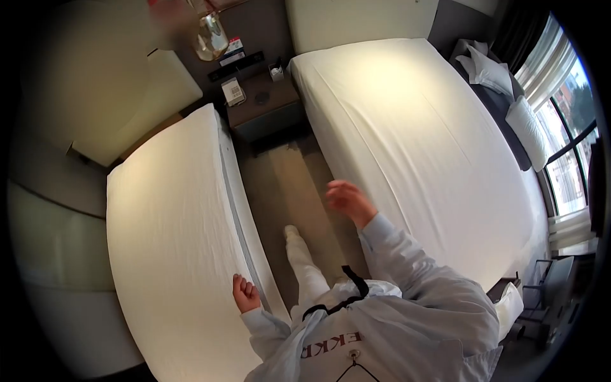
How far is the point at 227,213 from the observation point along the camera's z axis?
900 millimetres

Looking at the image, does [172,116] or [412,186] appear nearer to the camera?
[412,186]

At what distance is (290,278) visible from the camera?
118.0 cm

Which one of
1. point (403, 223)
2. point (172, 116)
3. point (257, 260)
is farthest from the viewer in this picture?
point (172, 116)

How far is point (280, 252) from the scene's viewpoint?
1.380 m

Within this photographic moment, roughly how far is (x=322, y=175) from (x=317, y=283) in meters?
0.994

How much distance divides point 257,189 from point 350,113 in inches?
40.70

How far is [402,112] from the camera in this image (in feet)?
3.039

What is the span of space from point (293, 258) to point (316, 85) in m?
1.077

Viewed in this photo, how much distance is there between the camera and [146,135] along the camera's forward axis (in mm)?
1132

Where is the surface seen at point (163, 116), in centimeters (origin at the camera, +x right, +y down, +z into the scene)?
(-108.3, -53.9, 110.7)

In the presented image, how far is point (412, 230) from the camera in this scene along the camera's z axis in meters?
0.778

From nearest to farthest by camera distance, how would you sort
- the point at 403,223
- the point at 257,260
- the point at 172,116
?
the point at 403,223 < the point at 257,260 < the point at 172,116

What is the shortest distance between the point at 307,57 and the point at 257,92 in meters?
0.418

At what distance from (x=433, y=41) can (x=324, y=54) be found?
1.157 m

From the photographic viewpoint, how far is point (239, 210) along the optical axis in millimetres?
1047

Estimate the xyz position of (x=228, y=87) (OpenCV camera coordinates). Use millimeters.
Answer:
(-550, -704, 1165)

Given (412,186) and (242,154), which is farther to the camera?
(242,154)

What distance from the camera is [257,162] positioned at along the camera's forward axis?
1628mm

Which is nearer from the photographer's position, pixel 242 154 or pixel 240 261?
pixel 240 261

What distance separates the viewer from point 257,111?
1182 millimetres

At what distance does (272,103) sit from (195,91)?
0.592 m

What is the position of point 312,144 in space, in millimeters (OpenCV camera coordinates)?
(44, -351, 1577)
